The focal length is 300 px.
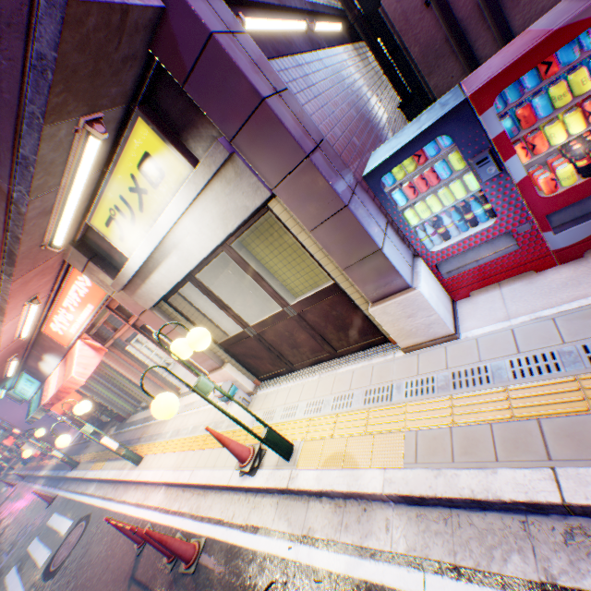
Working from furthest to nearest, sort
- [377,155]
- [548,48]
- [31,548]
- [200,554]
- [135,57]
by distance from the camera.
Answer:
[31,548], [200,554], [377,155], [135,57], [548,48]

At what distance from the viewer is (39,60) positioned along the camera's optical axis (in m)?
1.98

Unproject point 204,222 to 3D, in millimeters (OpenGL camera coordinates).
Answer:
(-1093, 882, -3551)

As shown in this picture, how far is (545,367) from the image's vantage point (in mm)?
2600

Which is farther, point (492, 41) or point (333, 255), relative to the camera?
point (492, 41)

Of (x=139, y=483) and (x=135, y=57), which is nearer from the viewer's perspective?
(x=135, y=57)

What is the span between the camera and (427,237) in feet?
11.9

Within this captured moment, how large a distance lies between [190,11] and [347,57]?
491cm

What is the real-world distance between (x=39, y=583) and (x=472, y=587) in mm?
10520

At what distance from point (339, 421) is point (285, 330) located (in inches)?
62.8

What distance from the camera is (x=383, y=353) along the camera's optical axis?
163 inches

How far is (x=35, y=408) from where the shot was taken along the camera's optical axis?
39.1 feet

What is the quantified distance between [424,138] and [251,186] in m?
1.74

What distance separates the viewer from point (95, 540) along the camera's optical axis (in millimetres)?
6824

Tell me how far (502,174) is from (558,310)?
56.1 inches

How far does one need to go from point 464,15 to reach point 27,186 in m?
7.16

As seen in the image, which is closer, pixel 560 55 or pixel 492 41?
pixel 560 55

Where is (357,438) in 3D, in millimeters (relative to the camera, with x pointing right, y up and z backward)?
(729, -1669, -3457)

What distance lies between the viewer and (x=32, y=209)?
10.2 feet

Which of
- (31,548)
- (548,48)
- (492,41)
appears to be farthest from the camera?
(31,548)

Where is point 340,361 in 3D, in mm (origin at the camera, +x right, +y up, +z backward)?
(712, -1050, -4699)

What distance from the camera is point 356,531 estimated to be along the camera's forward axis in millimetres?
2928

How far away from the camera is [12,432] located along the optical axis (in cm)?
1798
